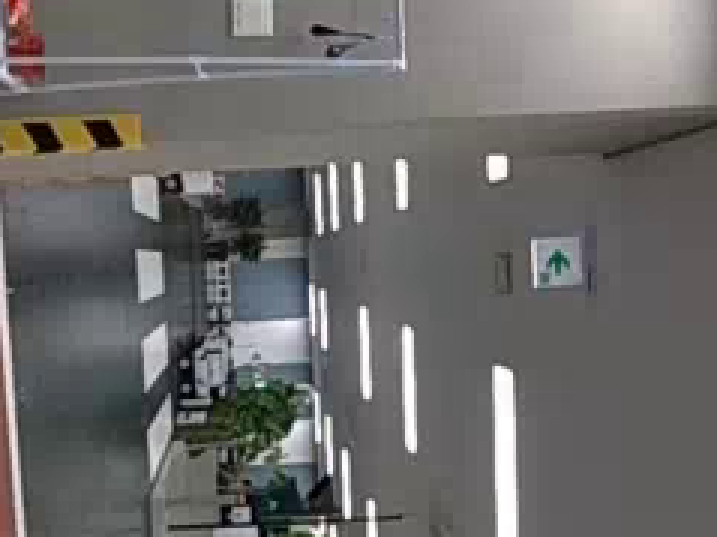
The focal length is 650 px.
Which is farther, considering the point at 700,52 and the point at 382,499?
the point at 382,499

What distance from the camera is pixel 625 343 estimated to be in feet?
9.731

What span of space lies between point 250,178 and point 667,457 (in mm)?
9006

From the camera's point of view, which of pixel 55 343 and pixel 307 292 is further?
pixel 307 292

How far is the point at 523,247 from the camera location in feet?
12.858

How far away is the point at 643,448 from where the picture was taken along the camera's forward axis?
9.395 ft

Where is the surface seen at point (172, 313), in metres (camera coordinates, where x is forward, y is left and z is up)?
(8.710, 2.574, -0.621)

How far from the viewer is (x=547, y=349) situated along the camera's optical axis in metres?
3.685

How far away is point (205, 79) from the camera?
180.0 cm

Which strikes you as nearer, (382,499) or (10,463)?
(10,463)

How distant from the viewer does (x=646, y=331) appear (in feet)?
9.271

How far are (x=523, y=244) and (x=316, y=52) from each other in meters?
2.232

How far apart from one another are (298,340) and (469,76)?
9108 millimetres

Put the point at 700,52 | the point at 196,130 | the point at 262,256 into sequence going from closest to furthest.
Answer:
the point at 196,130 → the point at 700,52 → the point at 262,256

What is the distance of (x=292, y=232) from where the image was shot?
10.981 m

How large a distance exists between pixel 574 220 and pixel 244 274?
7.980m

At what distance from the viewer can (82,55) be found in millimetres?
1895

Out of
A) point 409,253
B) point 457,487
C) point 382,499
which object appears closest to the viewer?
point 457,487

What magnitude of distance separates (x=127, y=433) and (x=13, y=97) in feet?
13.293

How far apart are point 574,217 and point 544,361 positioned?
833 millimetres

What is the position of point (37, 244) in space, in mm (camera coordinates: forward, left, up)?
(3301, 1735, 135)

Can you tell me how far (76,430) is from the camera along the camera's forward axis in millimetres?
3800

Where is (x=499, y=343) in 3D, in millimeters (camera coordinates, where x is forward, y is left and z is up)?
(4331, -875, -484)
